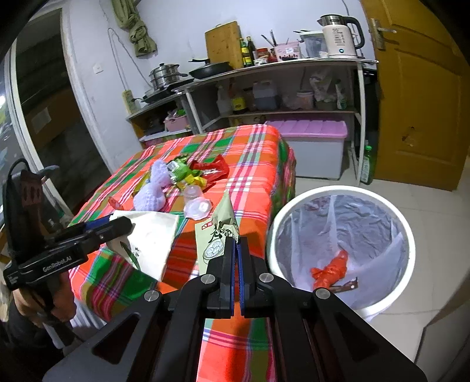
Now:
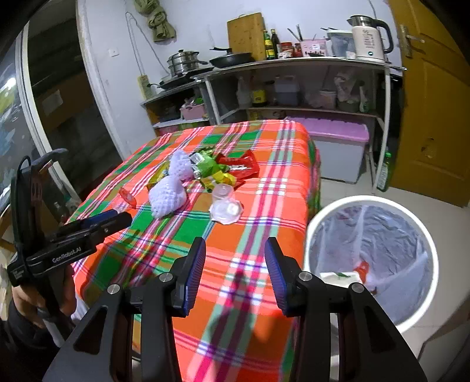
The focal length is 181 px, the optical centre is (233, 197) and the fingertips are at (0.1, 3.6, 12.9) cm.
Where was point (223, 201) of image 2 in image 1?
[195, 201]
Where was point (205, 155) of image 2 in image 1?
[180, 163]
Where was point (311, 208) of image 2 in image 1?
[279, 202]
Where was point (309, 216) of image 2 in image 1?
[275, 208]
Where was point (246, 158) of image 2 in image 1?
[217, 162]
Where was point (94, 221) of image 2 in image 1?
[89, 227]
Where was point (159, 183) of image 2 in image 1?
[142, 190]
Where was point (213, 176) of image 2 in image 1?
[185, 180]
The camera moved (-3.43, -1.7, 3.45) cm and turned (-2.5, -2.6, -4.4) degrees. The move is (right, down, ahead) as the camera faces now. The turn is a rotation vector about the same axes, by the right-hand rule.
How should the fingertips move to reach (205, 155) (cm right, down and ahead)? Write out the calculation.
In image 1: (180, 163)
Lens distortion: too large to triangulate
Depth ~ 29.6 cm
Right of the camera ~ -4.7 cm
Down from the camera ~ -7.0 cm
Offset = (right, down, depth) - fingertips = (-4.7, -7.0, 29.6) - (0.1, 3.6, 12.9) = (-4.8, -10.6, 16.7) cm
If I closed now, would that point be between the fingertips? no
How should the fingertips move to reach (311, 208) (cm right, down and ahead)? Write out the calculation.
In image 1: (279, 202)
Lens distortion: too large to triangulate
Depth ~ 28.1 cm
Right of the camera ~ 12.9 cm
Down from the camera ~ 1.8 cm
Offset = (right, down, depth) - fingertips = (12.9, 1.8, 28.1) - (0.1, 3.6, 12.9) = (12.8, -1.8, 15.2) cm
If I closed now, would that point be between the fingertips? no
